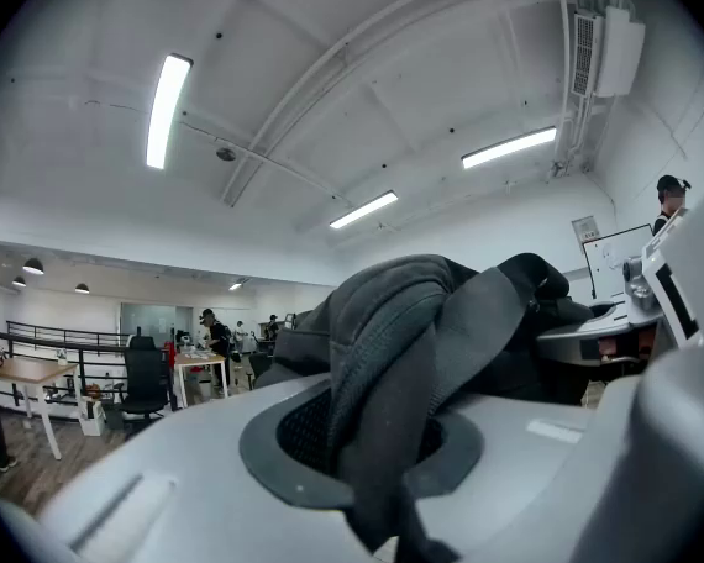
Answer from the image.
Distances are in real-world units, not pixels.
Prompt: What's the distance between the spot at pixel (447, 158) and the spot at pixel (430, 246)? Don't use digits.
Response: One hundred sixty-four centimetres.

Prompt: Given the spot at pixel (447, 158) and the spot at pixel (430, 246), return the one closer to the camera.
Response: The spot at pixel (447, 158).

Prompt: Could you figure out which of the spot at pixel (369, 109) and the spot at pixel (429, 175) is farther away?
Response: The spot at pixel (429, 175).

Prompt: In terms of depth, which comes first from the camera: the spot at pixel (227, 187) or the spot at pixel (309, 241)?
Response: The spot at pixel (227, 187).

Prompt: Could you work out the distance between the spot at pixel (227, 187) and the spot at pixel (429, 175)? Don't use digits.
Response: Three hundred twenty-nine centimetres.

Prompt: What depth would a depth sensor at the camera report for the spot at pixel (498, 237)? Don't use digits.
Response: Two hundred sixty-seven centimetres.

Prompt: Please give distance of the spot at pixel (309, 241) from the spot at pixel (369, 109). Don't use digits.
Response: Three hundred seven centimetres.

